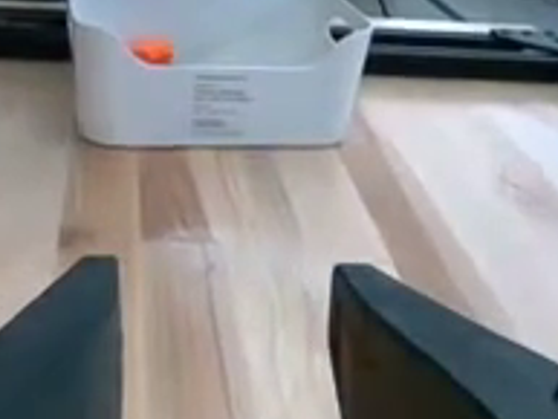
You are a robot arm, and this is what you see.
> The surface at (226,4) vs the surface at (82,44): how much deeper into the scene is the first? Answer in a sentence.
The surface at (226,4) is farther by 126 millimeters.
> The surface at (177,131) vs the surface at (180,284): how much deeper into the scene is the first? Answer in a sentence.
The surface at (177,131) is farther by 137 millimeters.
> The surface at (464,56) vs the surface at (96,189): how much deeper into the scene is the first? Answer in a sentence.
The surface at (464,56) is farther by 260 millimeters.
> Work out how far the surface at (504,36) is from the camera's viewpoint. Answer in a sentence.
The depth is 833 millimeters.
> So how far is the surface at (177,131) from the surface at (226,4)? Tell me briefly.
~147 millimeters
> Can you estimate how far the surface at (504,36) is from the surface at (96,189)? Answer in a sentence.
My estimate is 439 millimeters.
